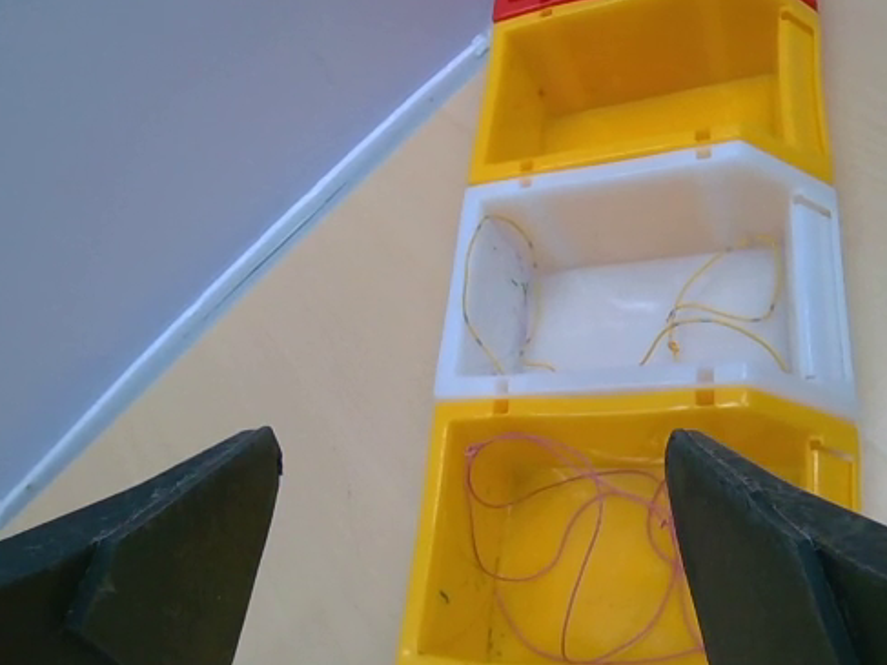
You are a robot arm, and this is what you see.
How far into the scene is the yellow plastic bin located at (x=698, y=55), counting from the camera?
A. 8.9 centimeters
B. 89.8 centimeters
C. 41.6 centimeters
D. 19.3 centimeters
C

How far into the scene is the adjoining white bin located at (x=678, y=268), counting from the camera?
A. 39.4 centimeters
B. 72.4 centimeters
A

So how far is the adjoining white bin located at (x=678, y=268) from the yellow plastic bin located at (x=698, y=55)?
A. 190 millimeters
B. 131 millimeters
B

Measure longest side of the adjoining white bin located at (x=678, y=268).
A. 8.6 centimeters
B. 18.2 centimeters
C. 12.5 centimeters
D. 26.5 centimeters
B

